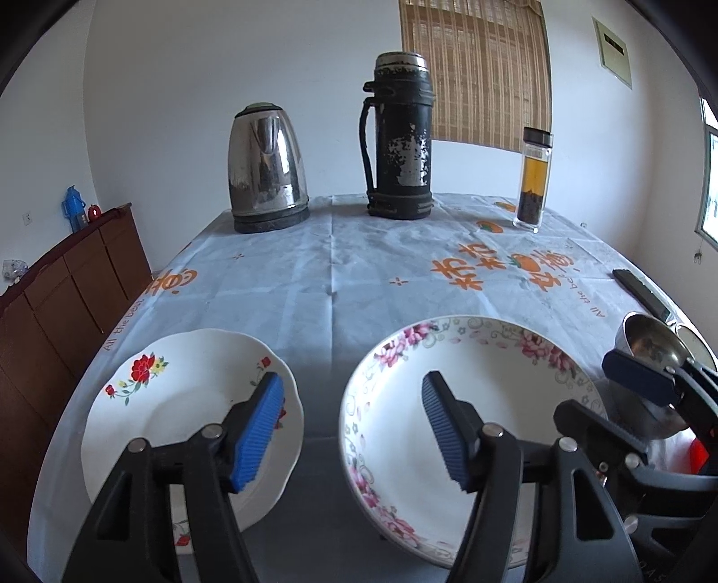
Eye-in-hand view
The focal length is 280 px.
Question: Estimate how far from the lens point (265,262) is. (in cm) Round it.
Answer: 37

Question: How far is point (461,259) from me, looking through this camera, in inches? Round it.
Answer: 14

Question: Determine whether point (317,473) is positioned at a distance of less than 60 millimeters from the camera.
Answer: no

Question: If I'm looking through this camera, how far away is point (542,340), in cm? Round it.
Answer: 17

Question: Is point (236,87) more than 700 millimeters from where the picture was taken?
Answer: yes

